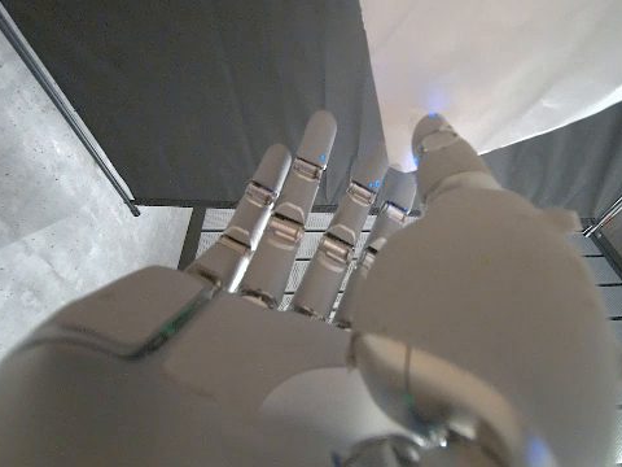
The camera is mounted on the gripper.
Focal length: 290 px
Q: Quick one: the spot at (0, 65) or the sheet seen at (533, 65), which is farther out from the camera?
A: the spot at (0, 65)
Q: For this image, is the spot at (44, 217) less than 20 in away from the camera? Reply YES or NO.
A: NO
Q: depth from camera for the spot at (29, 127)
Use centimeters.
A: 73.0 cm
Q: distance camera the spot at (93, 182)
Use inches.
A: 37.2 in
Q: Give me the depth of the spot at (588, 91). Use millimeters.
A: 114 mm
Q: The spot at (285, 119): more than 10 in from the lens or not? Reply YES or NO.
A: YES
